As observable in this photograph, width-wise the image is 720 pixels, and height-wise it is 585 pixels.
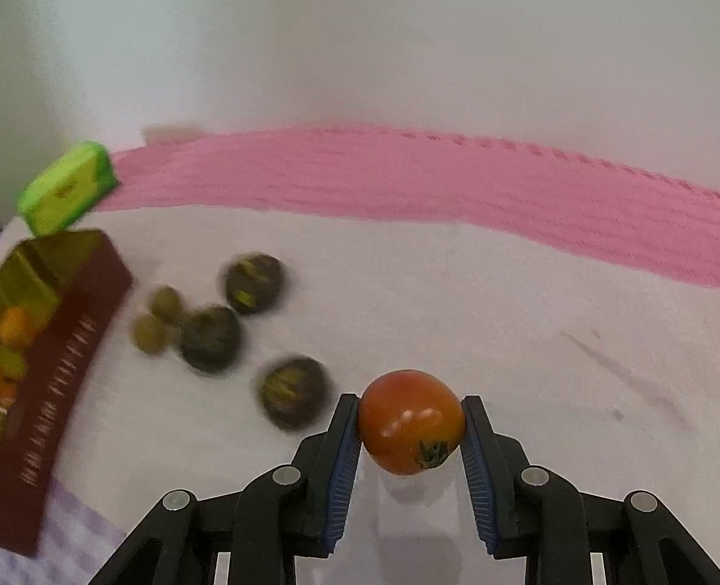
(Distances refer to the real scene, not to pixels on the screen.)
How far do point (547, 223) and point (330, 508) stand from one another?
249mm

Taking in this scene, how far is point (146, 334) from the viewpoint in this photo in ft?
0.639

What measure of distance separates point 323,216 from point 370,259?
0.201ft

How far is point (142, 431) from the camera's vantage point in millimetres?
169

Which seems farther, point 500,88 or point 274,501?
point 500,88

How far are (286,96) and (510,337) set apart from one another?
0.339 m

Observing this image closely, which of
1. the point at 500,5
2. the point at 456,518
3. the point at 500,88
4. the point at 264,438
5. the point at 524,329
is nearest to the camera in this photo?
the point at 456,518

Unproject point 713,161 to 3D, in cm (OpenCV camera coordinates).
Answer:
(36.9, -15.1, 24.2)

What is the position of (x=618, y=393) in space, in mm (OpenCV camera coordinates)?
(132, 52, 153)

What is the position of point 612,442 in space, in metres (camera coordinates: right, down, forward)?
(0.120, 0.072, 0.137)

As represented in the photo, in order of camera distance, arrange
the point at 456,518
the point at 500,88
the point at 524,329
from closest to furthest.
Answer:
1. the point at 456,518
2. the point at 524,329
3. the point at 500,88

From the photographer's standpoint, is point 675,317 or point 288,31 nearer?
point 675,317

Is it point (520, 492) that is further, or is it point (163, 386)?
point (163, 386)

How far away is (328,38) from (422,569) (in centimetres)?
41.1

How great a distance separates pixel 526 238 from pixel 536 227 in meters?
0.018

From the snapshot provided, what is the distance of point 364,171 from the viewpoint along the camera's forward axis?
1.013 ft

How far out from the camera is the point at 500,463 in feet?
0.246

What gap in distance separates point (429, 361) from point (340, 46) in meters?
0.310

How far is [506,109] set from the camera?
0.308m

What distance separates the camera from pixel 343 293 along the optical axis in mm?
219

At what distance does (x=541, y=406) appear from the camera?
15.7cm

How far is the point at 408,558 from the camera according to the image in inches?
4.75

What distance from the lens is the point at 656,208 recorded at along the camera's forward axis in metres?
0.250
